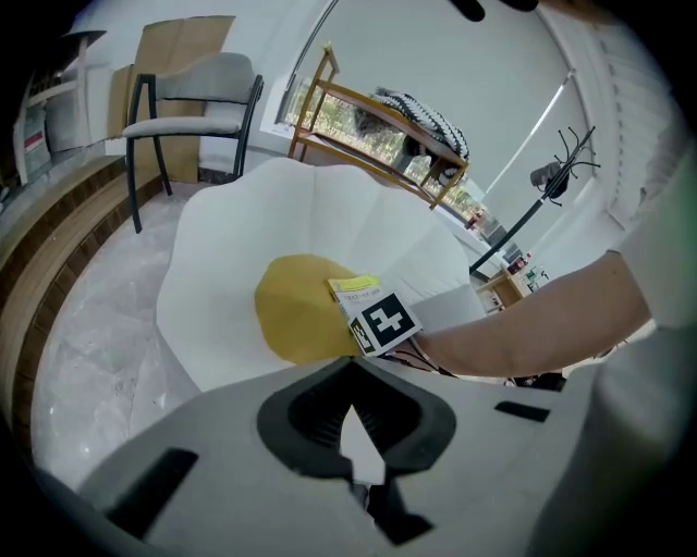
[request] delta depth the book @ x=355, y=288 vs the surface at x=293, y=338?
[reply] 19.9cm
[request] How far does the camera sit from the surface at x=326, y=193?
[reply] 47.9cm
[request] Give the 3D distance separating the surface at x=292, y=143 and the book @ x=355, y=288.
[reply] 59.9cm
